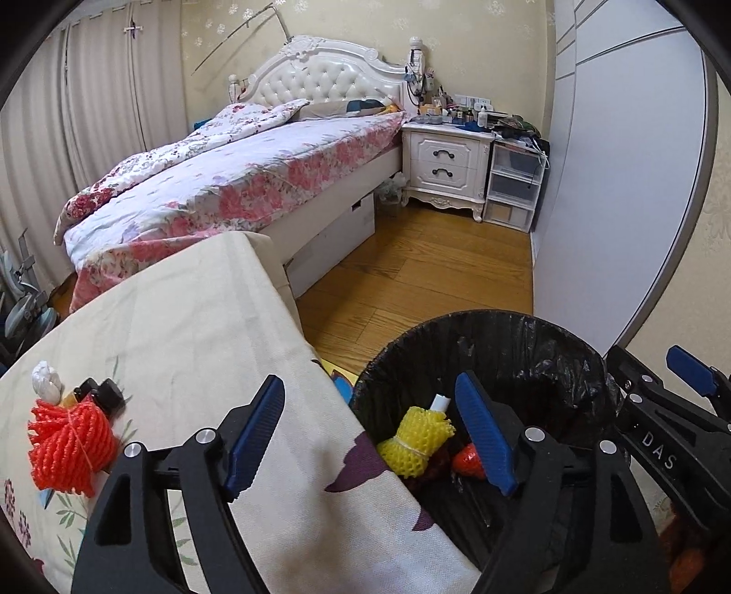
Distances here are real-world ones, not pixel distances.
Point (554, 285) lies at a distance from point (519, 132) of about 1.008 m.
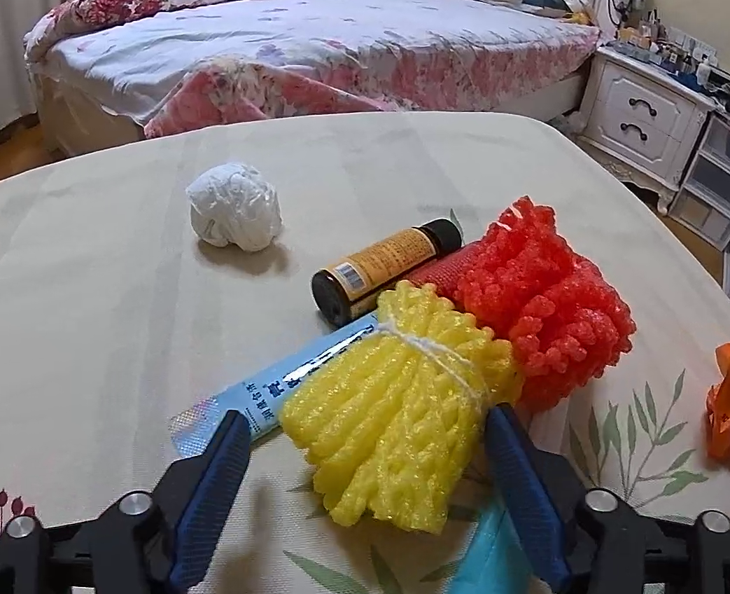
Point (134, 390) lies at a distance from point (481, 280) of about 0.130 m.
